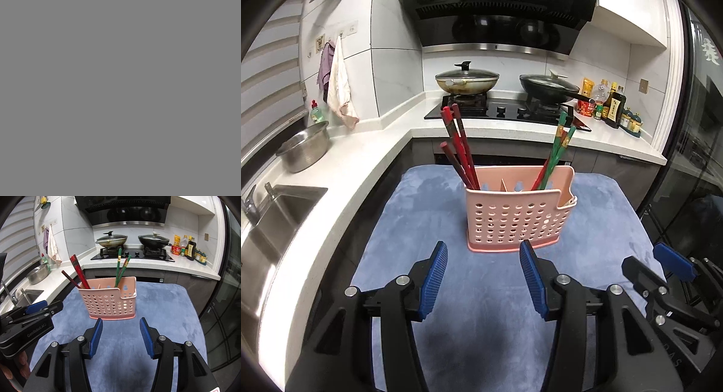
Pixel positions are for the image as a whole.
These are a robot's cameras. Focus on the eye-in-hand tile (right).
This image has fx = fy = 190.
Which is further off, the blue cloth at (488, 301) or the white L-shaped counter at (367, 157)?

The white L-shaped counter

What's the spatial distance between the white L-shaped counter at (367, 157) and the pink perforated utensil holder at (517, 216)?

48.1 cm

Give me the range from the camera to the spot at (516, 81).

101.2 cm

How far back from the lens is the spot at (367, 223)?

43.3 cm

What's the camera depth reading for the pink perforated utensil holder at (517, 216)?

27.5 cm

